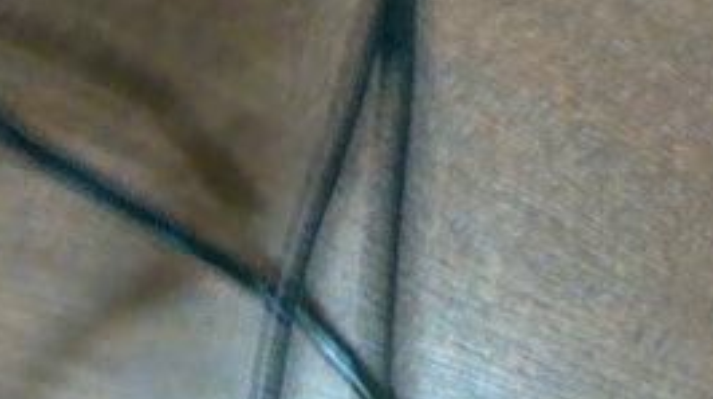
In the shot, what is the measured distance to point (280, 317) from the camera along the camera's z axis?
13.4cm

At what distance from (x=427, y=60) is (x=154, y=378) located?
6.1 centimetres

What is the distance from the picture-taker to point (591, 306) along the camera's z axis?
0.500 feet

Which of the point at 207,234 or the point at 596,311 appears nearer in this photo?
the point at 207,234

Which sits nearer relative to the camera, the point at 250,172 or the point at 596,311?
the point at 250,172

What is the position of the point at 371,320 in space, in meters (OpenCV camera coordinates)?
(0.003, 0.019, 0.139)

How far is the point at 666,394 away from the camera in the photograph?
0.535 feet

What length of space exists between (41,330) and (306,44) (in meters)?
0.053

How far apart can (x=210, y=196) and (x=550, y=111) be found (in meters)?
0.056

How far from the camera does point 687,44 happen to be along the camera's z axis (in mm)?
146

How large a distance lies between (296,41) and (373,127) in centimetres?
1.8

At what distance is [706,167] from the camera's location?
0.154m

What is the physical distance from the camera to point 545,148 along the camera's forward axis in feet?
0.466

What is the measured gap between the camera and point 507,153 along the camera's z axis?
0.140 m

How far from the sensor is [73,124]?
11.8 cm

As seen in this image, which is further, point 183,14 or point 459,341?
point 459,341

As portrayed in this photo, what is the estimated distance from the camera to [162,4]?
0.386ft

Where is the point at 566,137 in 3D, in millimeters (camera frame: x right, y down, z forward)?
(35, -10, 143)

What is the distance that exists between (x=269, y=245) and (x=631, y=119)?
0.065 meters

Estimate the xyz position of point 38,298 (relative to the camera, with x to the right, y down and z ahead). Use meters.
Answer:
(-0.042, 0.013, 0.122)

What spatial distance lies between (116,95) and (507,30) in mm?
59
